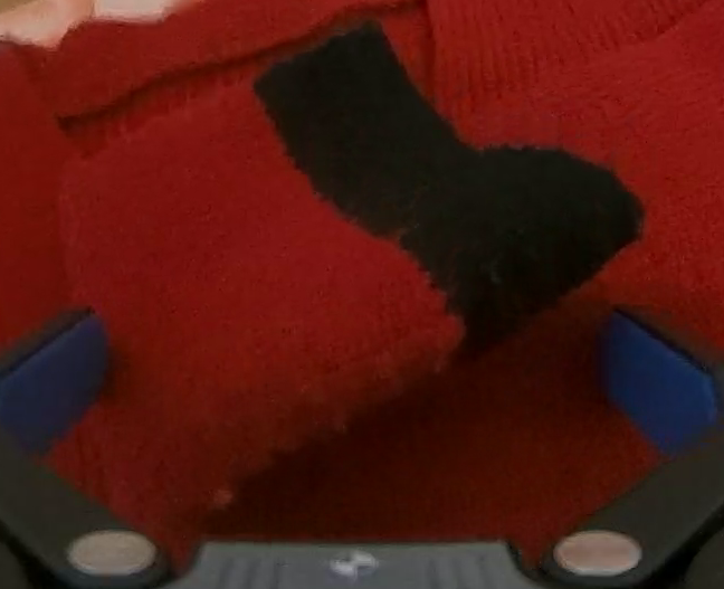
Which has the larger depth value, the spot at column 237, row 63 or the spot at column 669, row 58?
spot at column 237, row 63
Less than 0.073 metres between the lens and the spot at column 518, row 239?
No.
Less than 0.3 metres from the camera: is that where the spot at column 590, row 199 is?
Yes.
Need to know if the spot at column 6, row 117 is further from the camera than the spot at column 296, row 83.
Yes.
camera to the spot at column 620, row 13 distance pls
(Unit: m)
0.237
Please determine how far apart the spot at column 620, row 13 and the spot at column 518, row 239 are. (Unit: m)
0.135
